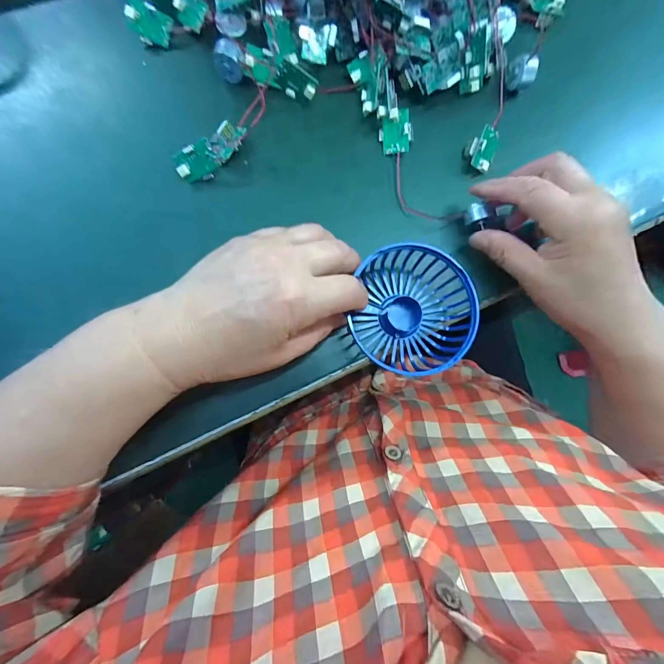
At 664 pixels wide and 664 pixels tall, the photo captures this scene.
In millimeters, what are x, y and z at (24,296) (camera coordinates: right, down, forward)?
(-265, -30, 280)

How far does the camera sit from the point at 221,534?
0.219 metres

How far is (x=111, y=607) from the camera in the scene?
6.96 inches

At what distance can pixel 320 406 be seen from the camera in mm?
365

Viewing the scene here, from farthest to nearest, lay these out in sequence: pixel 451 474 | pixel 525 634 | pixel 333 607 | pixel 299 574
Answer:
pixel 451 474, pixel 299 574, pixel 333 607, pixel 525 634

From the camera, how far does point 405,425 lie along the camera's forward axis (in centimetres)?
27.4

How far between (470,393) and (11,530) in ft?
1.056

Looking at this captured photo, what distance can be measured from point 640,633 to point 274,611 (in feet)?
0.554

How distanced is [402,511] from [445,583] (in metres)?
0.045

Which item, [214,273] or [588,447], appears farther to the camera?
[588,447]

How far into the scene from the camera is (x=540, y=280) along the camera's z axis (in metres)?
0.221

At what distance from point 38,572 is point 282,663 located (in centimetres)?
14.5

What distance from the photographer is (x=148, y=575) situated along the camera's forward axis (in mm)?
189

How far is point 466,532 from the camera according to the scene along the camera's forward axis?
0.631 feet

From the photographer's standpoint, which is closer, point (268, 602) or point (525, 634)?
point (525, 634)

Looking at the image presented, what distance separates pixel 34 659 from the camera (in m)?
0.150

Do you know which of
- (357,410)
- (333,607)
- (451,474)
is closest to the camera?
(333,607)

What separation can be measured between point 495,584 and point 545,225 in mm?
208

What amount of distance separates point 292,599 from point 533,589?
125 mm

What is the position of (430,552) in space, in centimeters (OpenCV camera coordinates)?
(5.5, 12.3, 18.1)

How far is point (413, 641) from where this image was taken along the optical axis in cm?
14.7

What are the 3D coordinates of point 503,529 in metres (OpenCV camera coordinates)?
(0.098, 0.113, 0.186)
